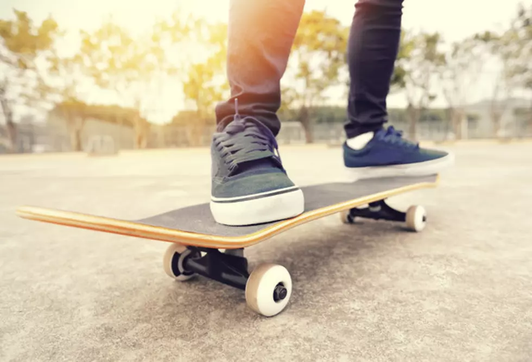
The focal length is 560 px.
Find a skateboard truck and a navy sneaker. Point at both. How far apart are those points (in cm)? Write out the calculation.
Skateboard truck: at (232, 274), depth ≈ 76.8 cm
Navy sneaker: at (251, 176), depth ≈ 76.8 cm
Gap across the image ≈ 13.6 cm
Depth gap = 76.8 − 76.8 = 0.0 cm
Total distance = √(gap across the image² + depth gap²) = √(13.6² + 0.0²) = 13.6 cm
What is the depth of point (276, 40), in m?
0.88
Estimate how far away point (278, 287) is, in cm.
71.5
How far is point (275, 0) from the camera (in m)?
0.85
